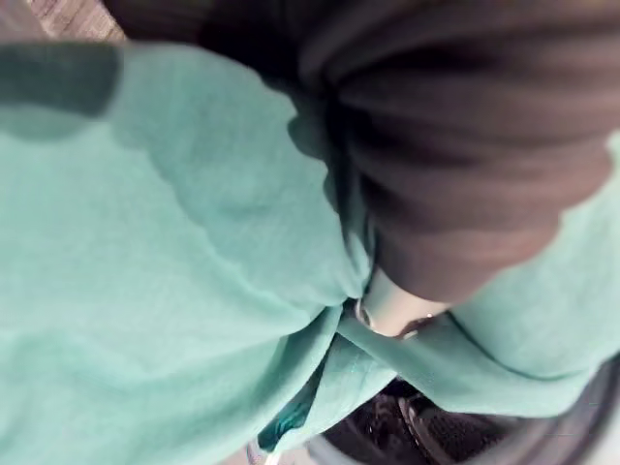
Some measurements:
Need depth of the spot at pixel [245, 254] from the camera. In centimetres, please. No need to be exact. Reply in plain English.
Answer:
It's about 6 centimetres away.
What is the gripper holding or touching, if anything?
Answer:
Green fabric
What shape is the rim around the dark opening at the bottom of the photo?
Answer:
The rim looks curved, like part of a circle.
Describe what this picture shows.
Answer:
A gripper with a dark, wrinkled covering is pressed against a large piece of green cloth, with a dark, rounded opening partly visible below it.
